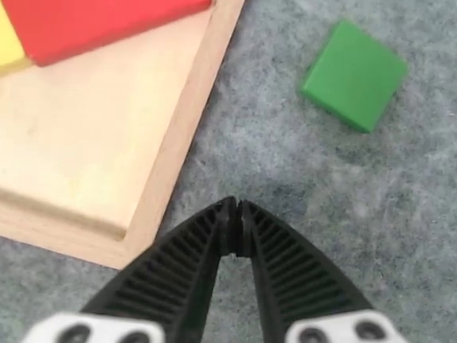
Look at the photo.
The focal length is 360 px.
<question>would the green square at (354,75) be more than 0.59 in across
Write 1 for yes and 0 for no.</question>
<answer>1</answer>
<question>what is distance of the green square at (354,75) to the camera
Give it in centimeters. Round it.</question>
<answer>15 cm</answer>
